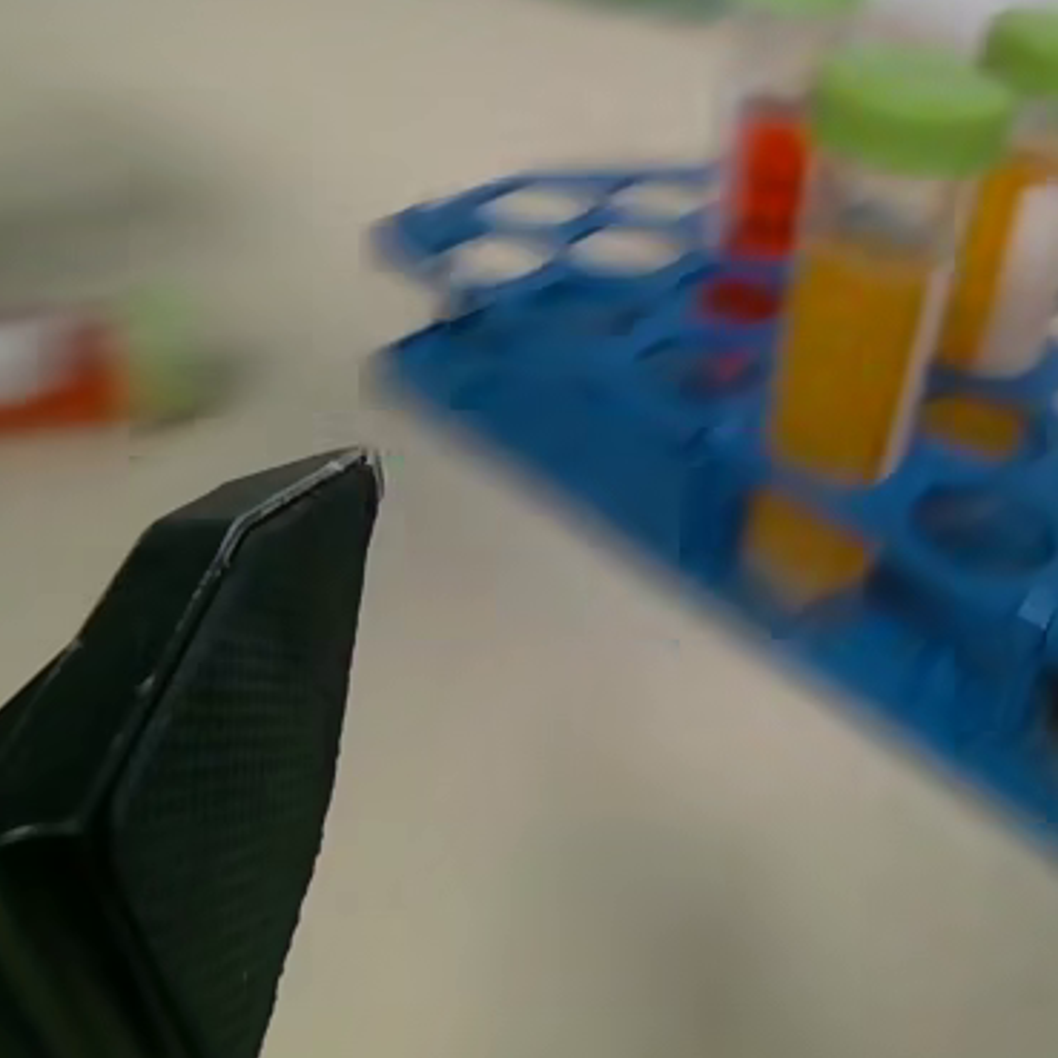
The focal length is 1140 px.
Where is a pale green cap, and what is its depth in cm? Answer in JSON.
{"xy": [913, 110], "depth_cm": 19.3}
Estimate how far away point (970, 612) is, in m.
0.206
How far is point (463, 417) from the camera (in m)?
0.300
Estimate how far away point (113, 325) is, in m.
0.285
